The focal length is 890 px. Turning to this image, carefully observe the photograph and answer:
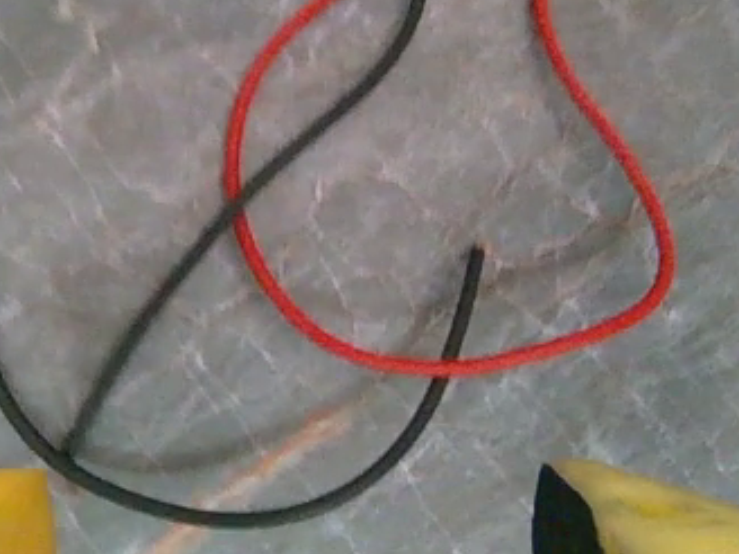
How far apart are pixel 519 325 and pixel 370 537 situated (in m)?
0.056

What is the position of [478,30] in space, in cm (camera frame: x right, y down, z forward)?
(2.5, -5.7, 20.2)

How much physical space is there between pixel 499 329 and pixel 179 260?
0.237 ft

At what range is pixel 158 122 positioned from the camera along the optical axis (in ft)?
0.598

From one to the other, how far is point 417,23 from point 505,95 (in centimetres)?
2.6

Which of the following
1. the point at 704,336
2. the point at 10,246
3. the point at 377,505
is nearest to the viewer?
the point at 10,246

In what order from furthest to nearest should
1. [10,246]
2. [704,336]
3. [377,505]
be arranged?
[704,336] → [377,505] → [10,246]

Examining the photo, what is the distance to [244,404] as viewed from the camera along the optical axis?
187mm

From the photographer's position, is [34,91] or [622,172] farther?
[622,172]

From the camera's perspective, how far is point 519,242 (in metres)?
0.204

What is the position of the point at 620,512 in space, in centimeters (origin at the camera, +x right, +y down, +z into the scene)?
(2.2, 2.0, 8.3)

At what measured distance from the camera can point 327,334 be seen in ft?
0.616

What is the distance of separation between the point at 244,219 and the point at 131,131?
30mm

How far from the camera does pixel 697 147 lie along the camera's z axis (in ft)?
0.714

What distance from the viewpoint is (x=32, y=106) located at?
0.574 feet

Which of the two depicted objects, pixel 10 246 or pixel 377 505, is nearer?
pixel 10 246

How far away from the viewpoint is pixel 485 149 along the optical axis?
0.203 m

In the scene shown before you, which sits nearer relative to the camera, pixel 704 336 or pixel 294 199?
pixel 294 199

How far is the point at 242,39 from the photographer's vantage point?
187 millimetres

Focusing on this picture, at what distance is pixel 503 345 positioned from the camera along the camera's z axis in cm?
20.3

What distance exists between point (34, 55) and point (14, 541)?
11.9 centimetres

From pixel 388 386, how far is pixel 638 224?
0.070 meters

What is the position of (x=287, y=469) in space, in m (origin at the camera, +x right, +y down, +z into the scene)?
(-0.017, 0.040, 0.189)
